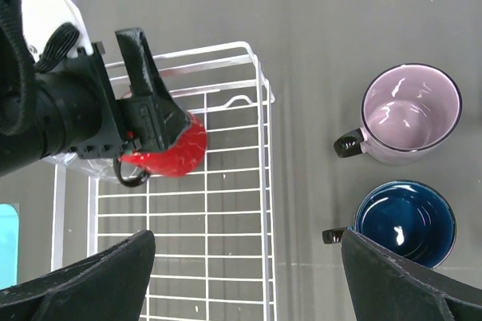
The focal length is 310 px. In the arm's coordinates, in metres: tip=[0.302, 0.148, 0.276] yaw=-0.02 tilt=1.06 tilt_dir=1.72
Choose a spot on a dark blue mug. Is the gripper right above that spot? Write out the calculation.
Dark blue mug: pixel (404, 215)
Going straight down, the gripper lands at: (309, 243)
Gap right in the image ~ 0.112 m
Gap up in the image ~ 0.031 m
Image right, in the arm's axes = (cos(yaw), sin(yaw)) = (cos(-0.02), sin(-0.02)) = (1.000, -0.020)
Image up, in the arm's axes = (-sin(yaw), cos(yaw)) = (0.020, 1.000)
Move = gap right * image right + gap up * image up = 0.112 * (1.000, -0.020) + 0.031 * (0.020, 1.000) = (0.113, 0.029) m
Goal = tip + move = (0.302, 0.148) + (0.113, 0.029) = (0.415, 0.177) m
Distance to move = sqrt(0.113**2 + 0.029**2) = 0.117 m
Lined up (within 0.02 m)? 0.117 >= 0.02, so no
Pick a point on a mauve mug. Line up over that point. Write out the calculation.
Mauve mug: pixel (412, 103)
Going straight down, the gripper lands at: (309, 243)
Gap right in the image ~ 0.127 m
Gap up in the image ~ 0.163 m
Image right, in the arm's axes = (cos(yaw), sin(yaw)) = (cos(-0.02), sin(-0.02)) = (1.000, -0.020)
Image up, in the arm's axes = (-sin(yaw), cos(yaw)) = (0.020, 1.000)
Move = gap right * image right + gap up * image up = 0.127 * (1.000, -0.020) + 0.163 * (0.020, 1.000) = (0.130, 0.160) m
Goal = tip + move = (0.302, 0.148) + (0.130, 0.160) = (0.432, 0.308) m
Distance to move = sqrt(0.130**2 + 0.160**2) = 0.206 m
Lined up before the move (within 0.02 m)? 0.206 >= 0.02, so no
